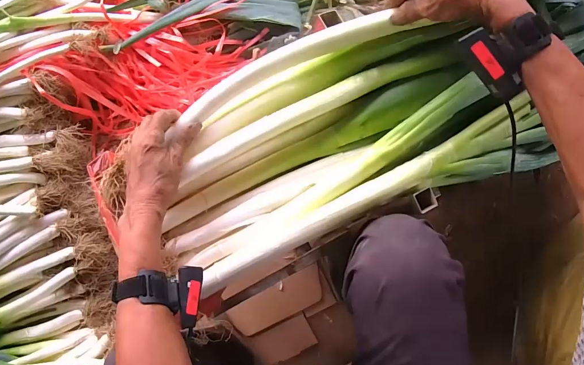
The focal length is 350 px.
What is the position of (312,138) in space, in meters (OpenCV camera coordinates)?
(0.026, -0.057, 0.459)

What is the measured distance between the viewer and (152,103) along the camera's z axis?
2.611 ft

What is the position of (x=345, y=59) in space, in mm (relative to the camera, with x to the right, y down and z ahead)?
(64, -160, 428)

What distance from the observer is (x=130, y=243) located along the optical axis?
1.160ft

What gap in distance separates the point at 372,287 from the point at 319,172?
0.526 ft

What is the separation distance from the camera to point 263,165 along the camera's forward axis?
18.22 inches

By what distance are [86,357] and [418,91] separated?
2.812 ft

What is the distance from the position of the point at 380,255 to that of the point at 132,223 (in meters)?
0.271

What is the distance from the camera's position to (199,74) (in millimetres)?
810

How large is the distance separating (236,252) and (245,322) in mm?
380

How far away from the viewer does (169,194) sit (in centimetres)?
39.7

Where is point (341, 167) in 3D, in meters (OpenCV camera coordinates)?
(0.060, -0.018, 0.421)

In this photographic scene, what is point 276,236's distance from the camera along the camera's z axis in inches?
16.24

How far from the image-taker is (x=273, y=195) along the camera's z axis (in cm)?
44.6

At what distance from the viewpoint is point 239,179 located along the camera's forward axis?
47.0 cm

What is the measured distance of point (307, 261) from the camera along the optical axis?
61.5 cm

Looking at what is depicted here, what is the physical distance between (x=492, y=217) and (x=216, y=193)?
0.710 meters

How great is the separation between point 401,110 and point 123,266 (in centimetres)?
38.8
